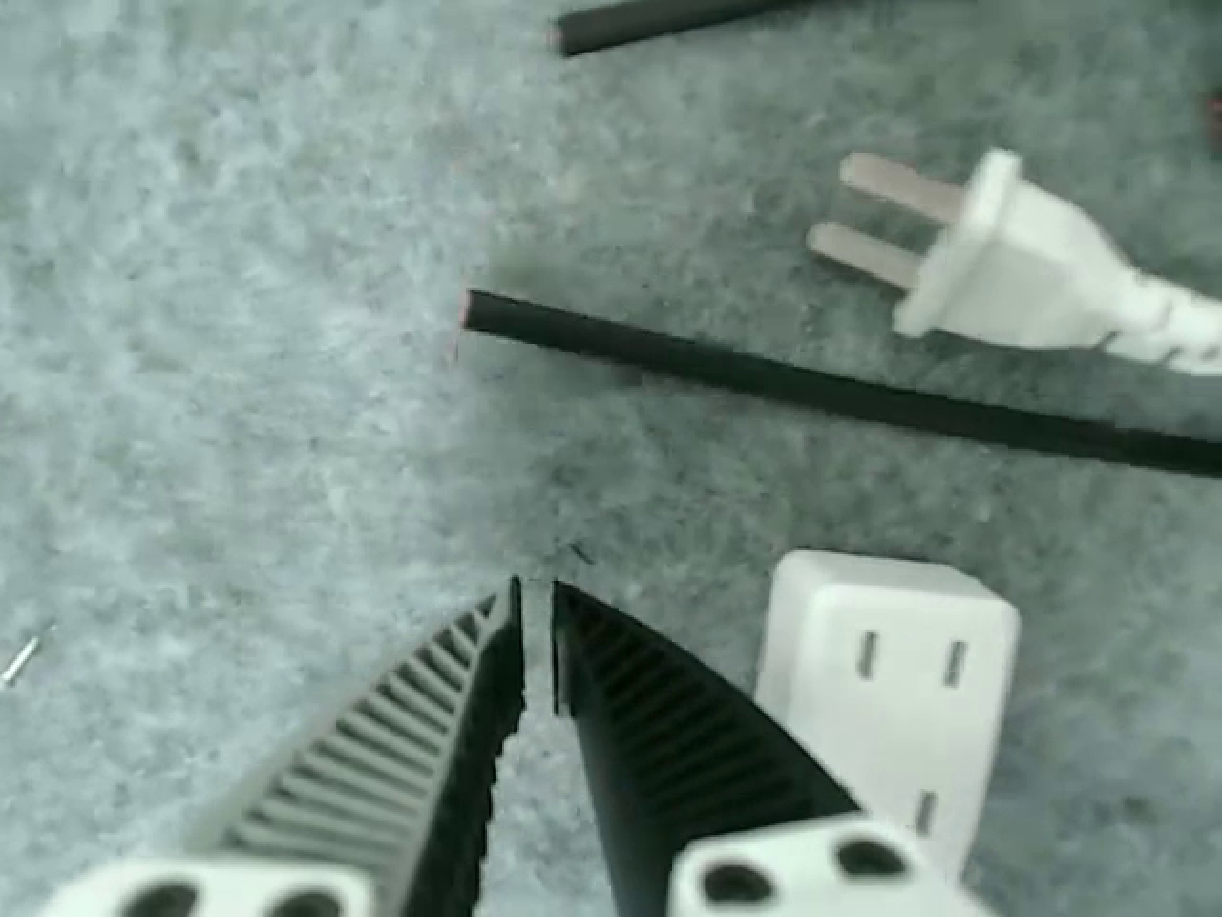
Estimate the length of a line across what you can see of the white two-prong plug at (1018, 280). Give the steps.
Actual span ≈ 2.0 cm
Edge pixels: (1010, 345), (1031, 184)
Span in the image = sqrt((1031 - 1010)^2 + (345 - 184)^2) = 162 px
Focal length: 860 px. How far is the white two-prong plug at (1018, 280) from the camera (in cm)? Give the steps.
Depth = focal length * actual span / span in the image = 860 * 2.0 / 162 = 10.6 cm
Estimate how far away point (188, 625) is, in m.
0.131
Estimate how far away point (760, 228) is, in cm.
12.2
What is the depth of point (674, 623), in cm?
13.4
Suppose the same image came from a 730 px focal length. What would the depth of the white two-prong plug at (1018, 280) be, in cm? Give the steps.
Depth = focal length * actual span / span in the image = 730 * 2.0 / 162 = 9.0 cm
